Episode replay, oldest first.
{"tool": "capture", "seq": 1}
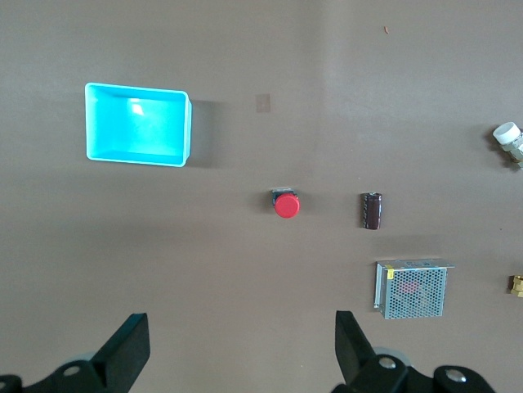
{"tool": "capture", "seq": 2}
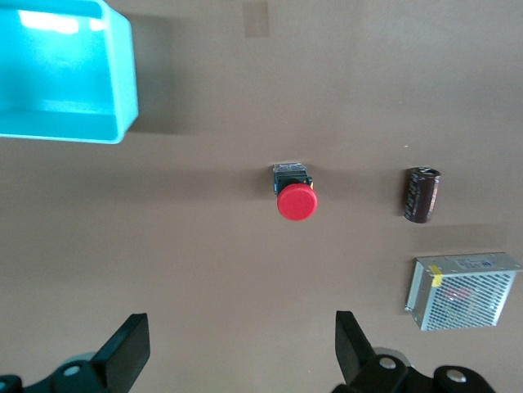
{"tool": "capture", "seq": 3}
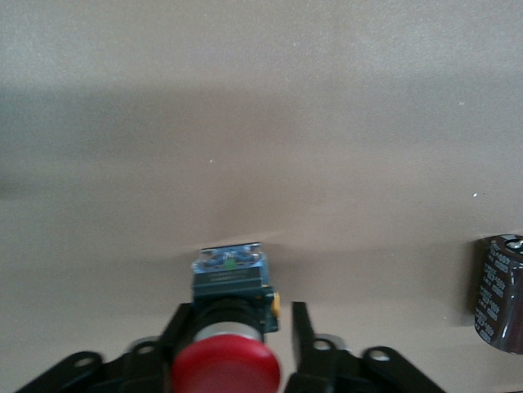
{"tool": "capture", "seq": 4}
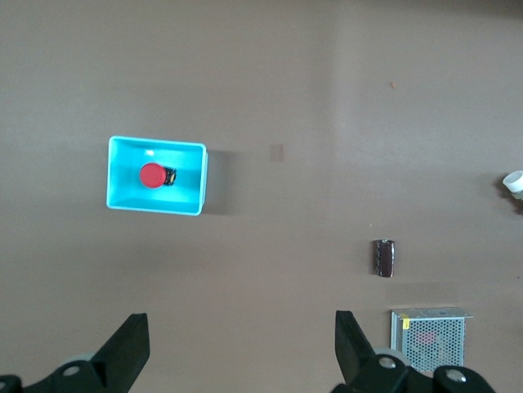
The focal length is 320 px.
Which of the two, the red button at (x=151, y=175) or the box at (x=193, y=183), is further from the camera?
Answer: Between the red button at (x=151, y=175) and the box at (x=193, y=183), the object deeper in the scene is the box.
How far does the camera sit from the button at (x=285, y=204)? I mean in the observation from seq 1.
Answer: From where the picture was taken, the button at (x=285, y=204) is about 49.0 centimetres away.
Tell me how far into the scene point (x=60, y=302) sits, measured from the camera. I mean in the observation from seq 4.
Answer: The range from the camera to point (x=60, y=302) is 56.6 centimetres.
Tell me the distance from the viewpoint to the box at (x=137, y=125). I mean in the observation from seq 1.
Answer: The box at (x=137, y=125) is at a depth of 52.6 centimetres.
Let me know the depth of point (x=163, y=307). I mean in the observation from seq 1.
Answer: As far as I can tell, point (x=163, y=307) is 59.4 centimetres from the camera.
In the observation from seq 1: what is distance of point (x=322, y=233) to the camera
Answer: The camera sees point (x=322, y=233) at a depth of 57.9 centimetres.
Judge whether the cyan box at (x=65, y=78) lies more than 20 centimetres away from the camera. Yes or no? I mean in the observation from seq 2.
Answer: Yes
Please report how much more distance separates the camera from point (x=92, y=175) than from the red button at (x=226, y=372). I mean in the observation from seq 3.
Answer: Taking the red button at (x=226, y=372) as the reference, point (x=92, y=175) is farther away by 4.9 centimetres.
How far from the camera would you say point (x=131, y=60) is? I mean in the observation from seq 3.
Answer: Relative to the camera, point (x=131, y=60) sits at a depth of 13.9 centimetres.
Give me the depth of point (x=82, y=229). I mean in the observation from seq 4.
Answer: Point (x=82, y=229) is at a depth of 55.5 centimetres.
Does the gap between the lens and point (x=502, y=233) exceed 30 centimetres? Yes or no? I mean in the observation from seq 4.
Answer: Yes
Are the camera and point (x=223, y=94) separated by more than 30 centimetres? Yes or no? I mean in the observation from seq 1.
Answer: Yes
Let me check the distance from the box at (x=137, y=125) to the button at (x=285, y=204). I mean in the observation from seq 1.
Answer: Taking depth into account, the box at (x=137, y=125) and the button at (x=285, y=204) are 28.0 centimetres apart.
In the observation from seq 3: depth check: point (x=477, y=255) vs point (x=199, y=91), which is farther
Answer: Out of point (x=477, y=255) and point (x=199, y=91), the one further from the camera is point (x=477, y=255).
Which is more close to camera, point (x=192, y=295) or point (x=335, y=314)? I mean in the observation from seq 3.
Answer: Comparing how far point (x=192, y=295) and point (x=335, y=314) are from the camera, the nearer is point (x=192, y=295).
